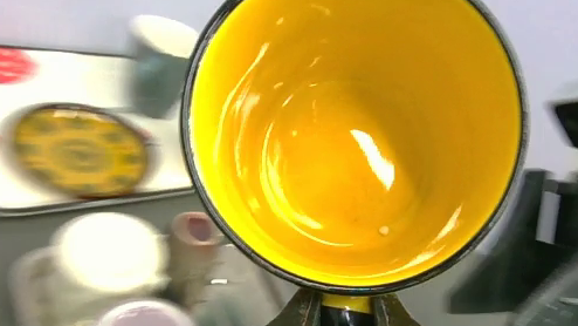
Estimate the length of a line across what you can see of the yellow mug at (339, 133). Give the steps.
Real size ≈ 8.4 cm
Endpoints: (230, 239), (478, 0)
Apparent size = √((478 - 230)² + (239 - 0)²) = 344 px
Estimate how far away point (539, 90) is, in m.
0.771
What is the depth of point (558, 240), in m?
0.317
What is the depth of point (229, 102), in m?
0.122
